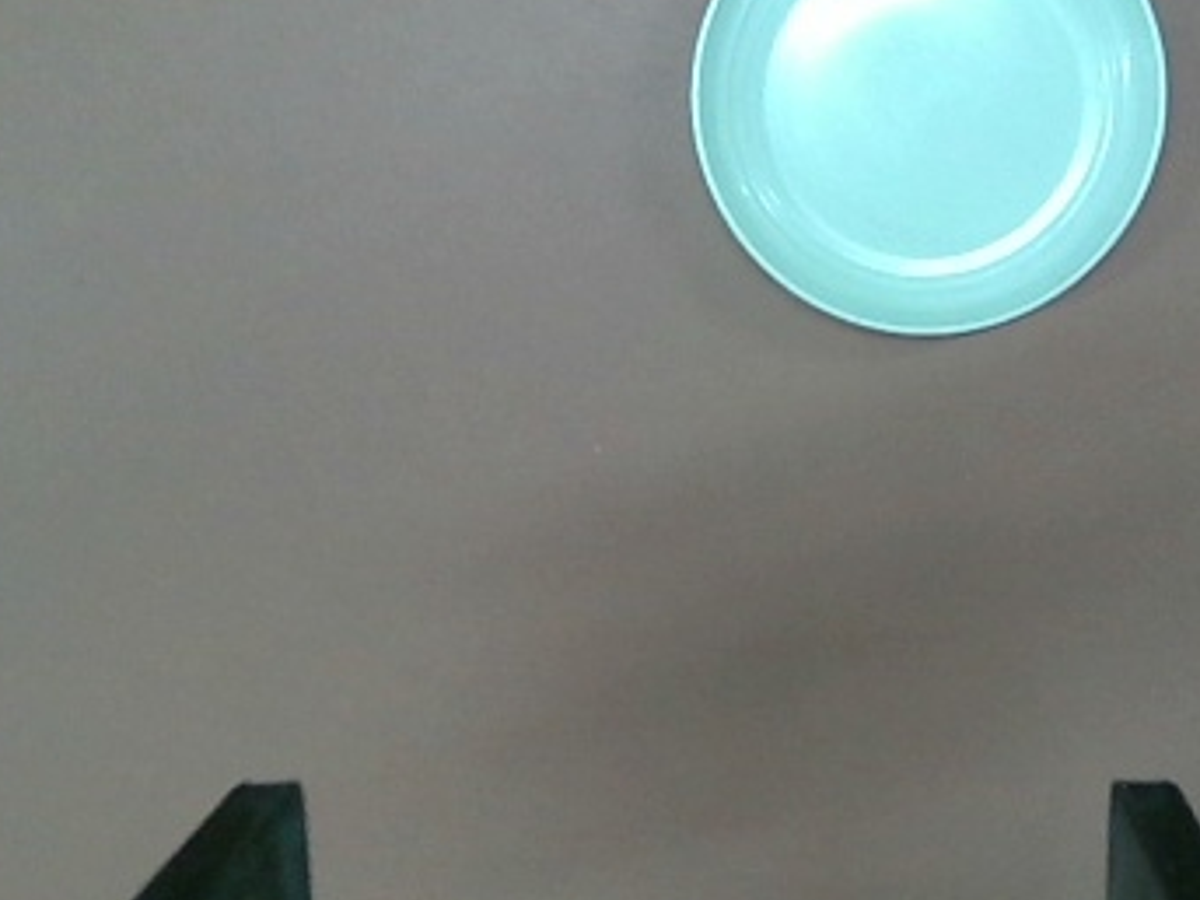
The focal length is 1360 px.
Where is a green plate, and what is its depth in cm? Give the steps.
Pixel: (932, 71)
Edge pixels: (694, 96), (1163, 96)
Size in pixels = 1163 - 694 = 469 px
Physical size ≈ 19.6 cm
Depth = focal length * physical size / size in pixels = 1360 * 19.6 / 469 = 56.8 cm
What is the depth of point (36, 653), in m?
0.623
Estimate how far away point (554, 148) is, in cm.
59.1
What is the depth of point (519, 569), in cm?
61.7
